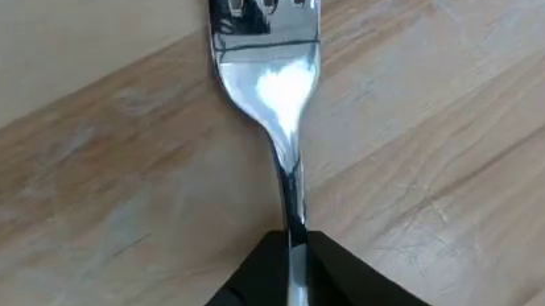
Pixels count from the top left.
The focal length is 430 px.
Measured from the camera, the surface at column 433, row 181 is 0.107 metres away.
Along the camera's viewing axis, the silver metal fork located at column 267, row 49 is 0.079 metres out.
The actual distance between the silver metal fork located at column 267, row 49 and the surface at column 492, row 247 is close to 0.088 metres.
